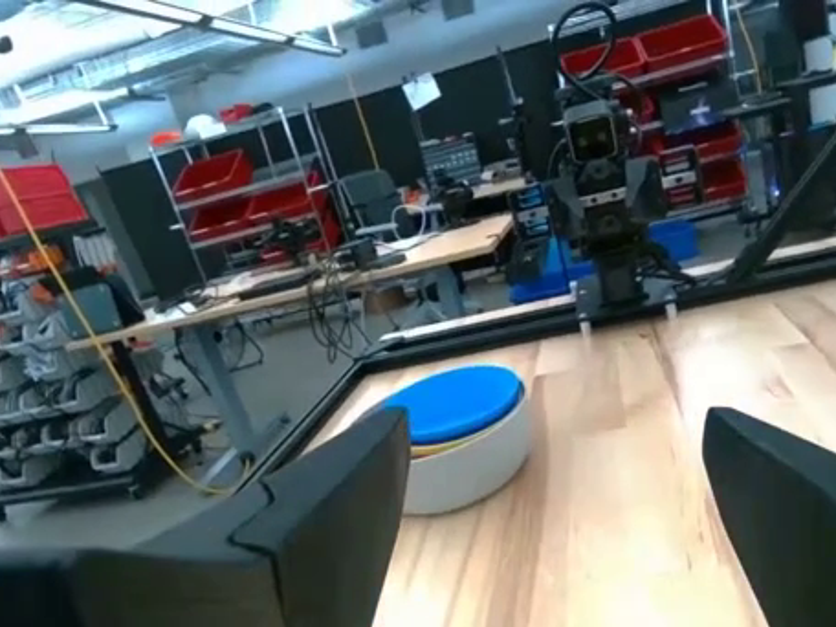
### From the fingertips, how far forward (along the gripper axis) is the bright blue bowl at pixel x=448, y=404? Answer in a sentence.
Projected onto the approach axis, the distance from the fingertips to the bright blue bowl at pixel x=448, y=404 comes to 35.0 centimeters.

### If the gripper were to line up with the bright blue bowl at pixel x=448, y=404, would it shift left or right? Answer in a sentence.
With respect to the fingers, the bright blue bowl at pixel x=448, y=404 is located on the left.

